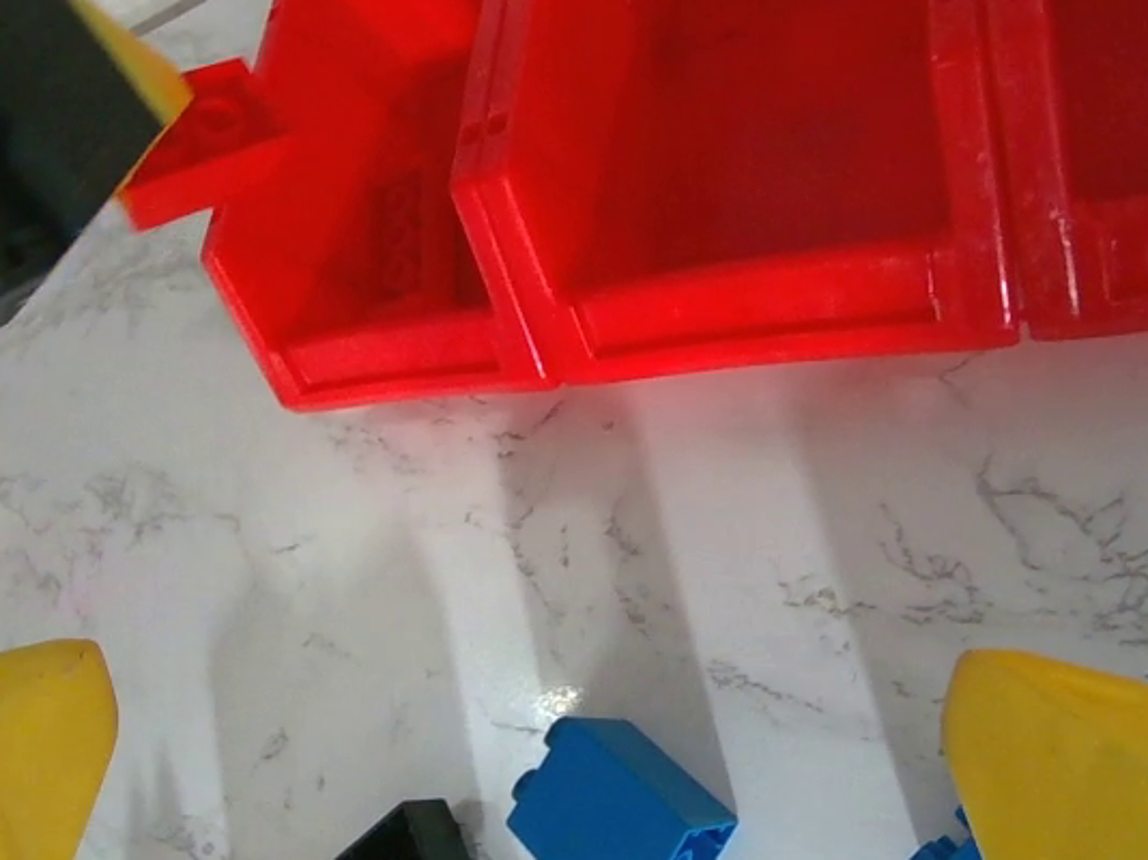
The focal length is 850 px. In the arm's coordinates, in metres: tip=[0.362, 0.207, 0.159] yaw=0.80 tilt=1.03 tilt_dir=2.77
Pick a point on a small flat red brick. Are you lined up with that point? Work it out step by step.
Small flat red brick: pixel (207, 134)
Where the gripper would land if lowered vertically: (867, 751)
Gap right in the picture ≈ -0.101 m
Gap up in the picture ≈ 0.137 m
Picture right, in the arm's axes = (cos(yaw), sin(yaw)) = (cos(0.80), sin(0.80)) = (0.697, 0.717)
Picture up, in the arm's axes = (-sin(yaw), cos(yaw)) = (-0.717, 0.697)
Move = gap right · picture right + gap up · picture up = -0.101 · (0.697, 0.717) + 0.137 · (-0.717, 0.697) = (-0.169, 0.023) m
New position = tip + move = (0.362, 0.207) + (-0.169, 0.023) = (0.193, 0.230) m
Distance to move = √((-0.169)² + 0.023²) = 0.171 m
Lined up (within 0.02 m)? 0.171 ≥ 0.02, so no
